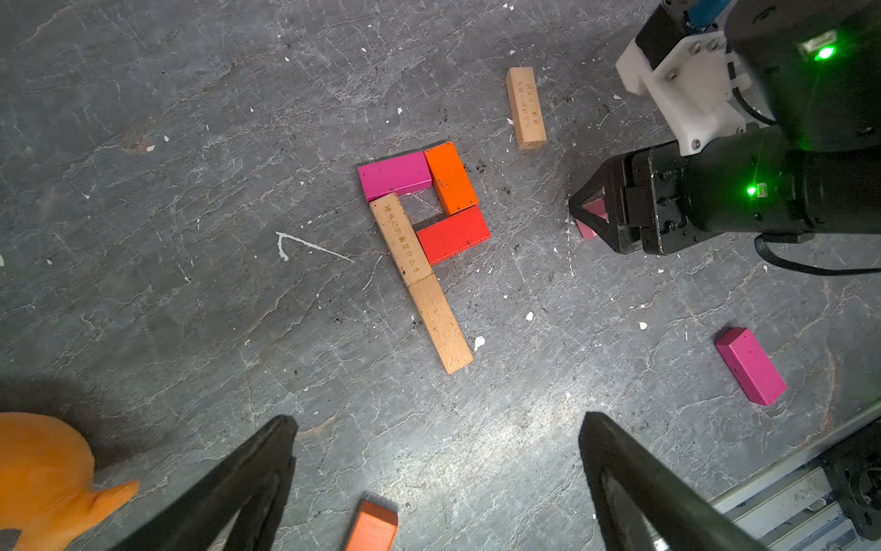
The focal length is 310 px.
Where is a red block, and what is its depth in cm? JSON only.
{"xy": [463, 230], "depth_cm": 27.0}
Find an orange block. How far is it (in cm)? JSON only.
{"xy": [457, 196], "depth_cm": 27.4}
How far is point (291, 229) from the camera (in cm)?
26.5
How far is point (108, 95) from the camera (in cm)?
26.5
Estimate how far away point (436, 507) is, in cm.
24.3
